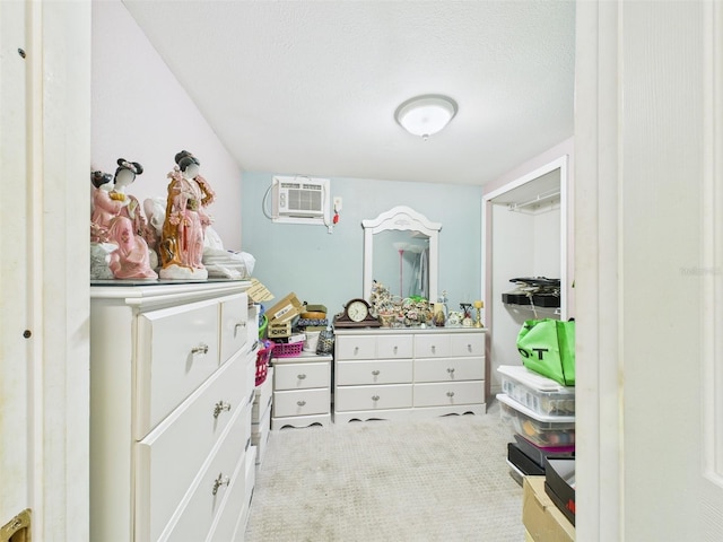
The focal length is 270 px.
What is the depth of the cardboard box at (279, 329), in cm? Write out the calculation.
Endpoints: (267, 329), (291, 329)
Physical span ≈ 21.5 cm
Apparent span = 291 − 267 = 24 px
Depth = focal length × physical span / apparent span = 270 × 21.5 / 24 = 241.9 cm
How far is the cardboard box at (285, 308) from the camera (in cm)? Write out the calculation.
Endpoints: (269, 322), (299, 300)
Physical span ≈ 33.8 cm
Apparent span = √((299 − 269)² + (322 − 300)²) = 37 px
Depth = focal length × physical span / apparent span = 270 × 33.8 / 37 = 246.6 cm
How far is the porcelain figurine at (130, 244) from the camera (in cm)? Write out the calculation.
Endpoints: (118, 216), (140, 280)
Physical span ≈ 17.5 cm
Apparent span = √((140 − 118)² + (280 − 216)²) = 68 px
Depth = focal length × physical span / apparent span = 270 × 17.5 / 68 = 69.5 cm
